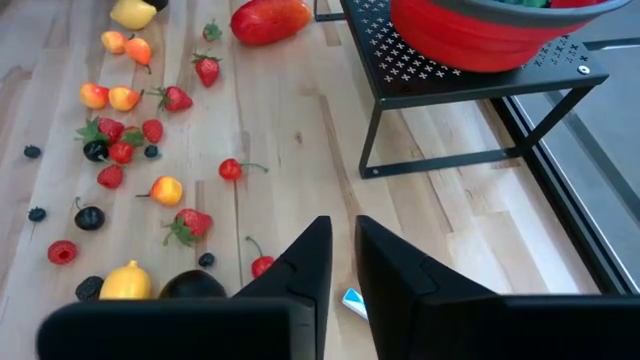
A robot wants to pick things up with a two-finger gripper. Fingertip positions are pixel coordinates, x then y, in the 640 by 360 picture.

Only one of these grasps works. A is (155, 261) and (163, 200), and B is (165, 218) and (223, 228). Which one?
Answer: B

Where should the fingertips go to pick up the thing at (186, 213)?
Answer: [[165, 222], [219, 234]]

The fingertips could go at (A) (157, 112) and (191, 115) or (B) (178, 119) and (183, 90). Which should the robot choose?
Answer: B

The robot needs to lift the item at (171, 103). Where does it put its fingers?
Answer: [[161, 102], [194, 104]]

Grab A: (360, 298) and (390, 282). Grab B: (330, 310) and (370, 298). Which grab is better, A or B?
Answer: B

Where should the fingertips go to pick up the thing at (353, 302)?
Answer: [[333, 311], [367, 298]]

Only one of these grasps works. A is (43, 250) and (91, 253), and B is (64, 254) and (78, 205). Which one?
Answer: A

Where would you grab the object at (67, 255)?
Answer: [[44, 255], [88, 253]]

